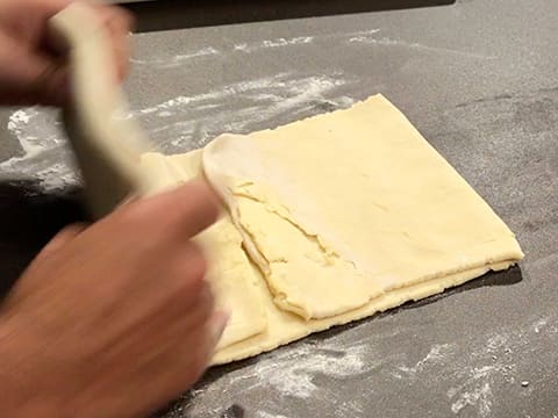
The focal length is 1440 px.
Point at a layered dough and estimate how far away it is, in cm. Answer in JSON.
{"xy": [334, 224], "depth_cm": 122.1}
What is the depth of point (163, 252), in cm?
93.0
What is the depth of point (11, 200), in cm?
124.7
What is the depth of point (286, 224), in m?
1.21
